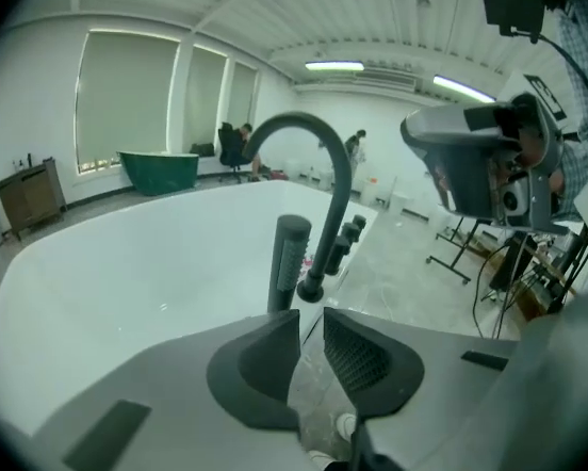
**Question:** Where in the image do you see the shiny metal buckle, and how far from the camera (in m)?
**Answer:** not found

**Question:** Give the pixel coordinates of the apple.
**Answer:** not in this picture

